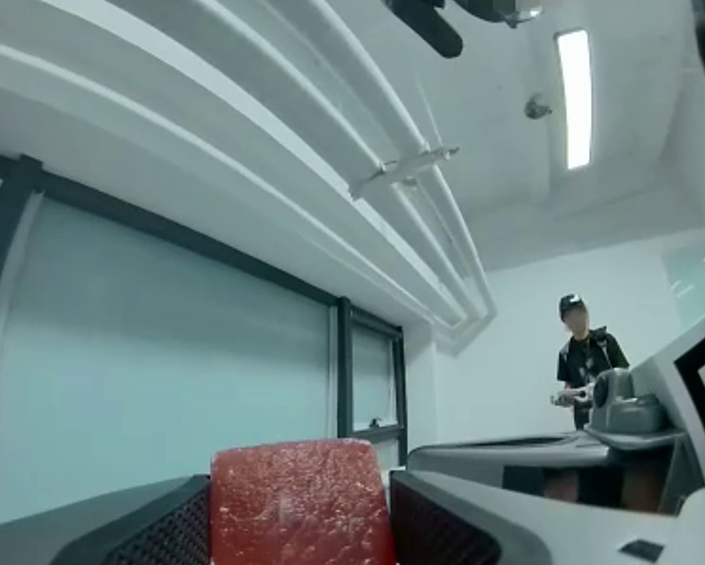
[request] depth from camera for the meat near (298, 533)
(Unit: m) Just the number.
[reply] 0.06
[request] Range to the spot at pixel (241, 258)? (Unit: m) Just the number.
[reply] 1.22
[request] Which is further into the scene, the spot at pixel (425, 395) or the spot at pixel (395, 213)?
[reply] spot at pixel (425, 395)
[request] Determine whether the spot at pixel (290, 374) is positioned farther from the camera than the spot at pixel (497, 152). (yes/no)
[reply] No
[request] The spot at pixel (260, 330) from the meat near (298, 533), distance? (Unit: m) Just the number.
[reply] 1.28
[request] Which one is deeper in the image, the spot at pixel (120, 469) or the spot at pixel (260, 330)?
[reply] spot at pixel (260, 330)
